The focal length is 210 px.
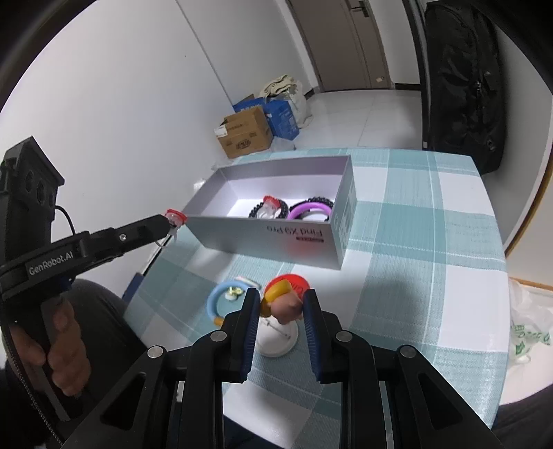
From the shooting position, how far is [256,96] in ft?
4.352

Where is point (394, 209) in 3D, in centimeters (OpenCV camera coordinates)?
(12.3, -3.4, 20.9)

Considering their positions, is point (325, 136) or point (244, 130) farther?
point (325, 136)

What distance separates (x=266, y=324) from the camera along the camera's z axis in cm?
17.3

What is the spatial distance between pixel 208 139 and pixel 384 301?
4.064ft

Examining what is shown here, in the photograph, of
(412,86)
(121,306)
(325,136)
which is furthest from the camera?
(412,86)

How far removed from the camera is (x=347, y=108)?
149.8cm

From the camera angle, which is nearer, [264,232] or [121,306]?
[264,232]

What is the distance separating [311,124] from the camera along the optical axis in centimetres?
145.7

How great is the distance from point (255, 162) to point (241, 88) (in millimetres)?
1363

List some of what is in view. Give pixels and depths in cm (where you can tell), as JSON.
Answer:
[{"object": "yellow-and-red ring toy", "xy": [280, 286]}, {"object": "white stand", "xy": [277, 340], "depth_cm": 16.3}]

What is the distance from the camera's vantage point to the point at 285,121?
1.221 meters

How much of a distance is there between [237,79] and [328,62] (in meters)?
1.286

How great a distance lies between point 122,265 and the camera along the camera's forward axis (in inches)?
31.44

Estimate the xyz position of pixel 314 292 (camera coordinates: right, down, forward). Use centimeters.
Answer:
(1.8, 2.9, 11.5)

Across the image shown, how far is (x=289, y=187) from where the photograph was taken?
259 millimetres

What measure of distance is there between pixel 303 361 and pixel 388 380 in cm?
9.5

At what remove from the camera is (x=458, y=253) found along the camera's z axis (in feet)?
0.481
